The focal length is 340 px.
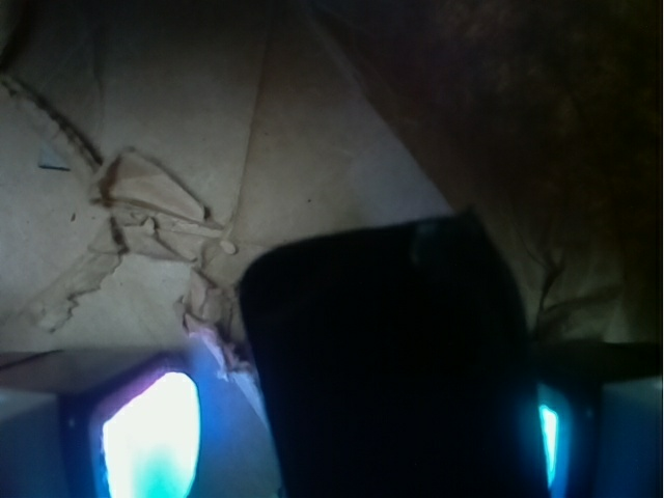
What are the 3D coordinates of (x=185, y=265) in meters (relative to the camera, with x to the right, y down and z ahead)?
(-0.026, 0.002, 0.067)

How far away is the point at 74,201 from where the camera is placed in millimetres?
63

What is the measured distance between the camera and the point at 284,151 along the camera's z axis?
0.070 metres

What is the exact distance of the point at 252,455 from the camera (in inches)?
2.66

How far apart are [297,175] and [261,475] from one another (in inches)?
2.44

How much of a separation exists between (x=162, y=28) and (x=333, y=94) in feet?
0.122

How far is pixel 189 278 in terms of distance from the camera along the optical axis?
6.7cm

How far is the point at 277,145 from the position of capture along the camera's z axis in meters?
0.070

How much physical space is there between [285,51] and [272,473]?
87 millimetres

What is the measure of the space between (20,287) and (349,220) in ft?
0.216

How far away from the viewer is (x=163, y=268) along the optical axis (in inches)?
2.60

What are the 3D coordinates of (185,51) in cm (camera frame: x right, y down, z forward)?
(-2.6, -4.1, 6.7)

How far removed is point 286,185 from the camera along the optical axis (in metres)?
0.070

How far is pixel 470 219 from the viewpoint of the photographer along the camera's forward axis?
2.87 inches

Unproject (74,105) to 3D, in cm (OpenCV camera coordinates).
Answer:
(-4.7, -2.9, 6.3)

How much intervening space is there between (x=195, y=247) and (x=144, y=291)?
13 mm

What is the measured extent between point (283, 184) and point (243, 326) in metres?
0.030

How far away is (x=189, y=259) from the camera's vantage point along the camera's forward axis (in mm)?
67
